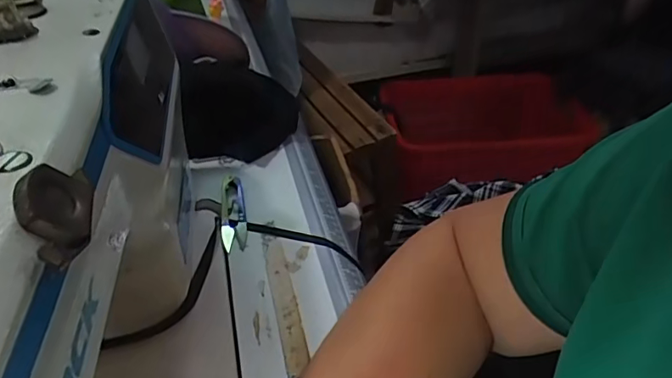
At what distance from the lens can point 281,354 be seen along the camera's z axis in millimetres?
381

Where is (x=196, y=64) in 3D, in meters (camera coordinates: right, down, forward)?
(-0.164, -0.146, 0.609)

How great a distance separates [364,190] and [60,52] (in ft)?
3.493

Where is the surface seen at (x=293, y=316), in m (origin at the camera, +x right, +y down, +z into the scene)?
(-0.033, 0.100, 0.404)

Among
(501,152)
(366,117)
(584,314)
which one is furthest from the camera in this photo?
(501,152)

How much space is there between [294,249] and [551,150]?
117.3 centimetres

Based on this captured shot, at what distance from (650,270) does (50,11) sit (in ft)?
1.173

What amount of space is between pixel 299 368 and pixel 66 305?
222mm

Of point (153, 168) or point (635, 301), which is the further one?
point (153, 168)

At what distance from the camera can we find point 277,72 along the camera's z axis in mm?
1326

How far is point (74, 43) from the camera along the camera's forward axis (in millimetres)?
276

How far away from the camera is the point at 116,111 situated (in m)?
0.267

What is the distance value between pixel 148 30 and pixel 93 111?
0.513ft

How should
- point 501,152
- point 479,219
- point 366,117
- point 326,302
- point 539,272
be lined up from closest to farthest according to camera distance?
point 539,272
point 479,219
point 326,302
point 366,117
point 501,152

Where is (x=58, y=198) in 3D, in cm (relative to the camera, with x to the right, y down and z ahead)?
(-9.4, 0.3, 17.4)

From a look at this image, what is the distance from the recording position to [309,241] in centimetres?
47.3

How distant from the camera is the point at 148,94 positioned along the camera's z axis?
0.335 meters

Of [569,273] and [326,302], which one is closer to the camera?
[569,273]

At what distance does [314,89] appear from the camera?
1.408 m

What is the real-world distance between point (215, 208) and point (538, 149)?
1120 mm

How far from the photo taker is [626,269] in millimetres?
249

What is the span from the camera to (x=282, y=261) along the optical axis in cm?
45.1

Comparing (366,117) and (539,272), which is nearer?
(539,272)
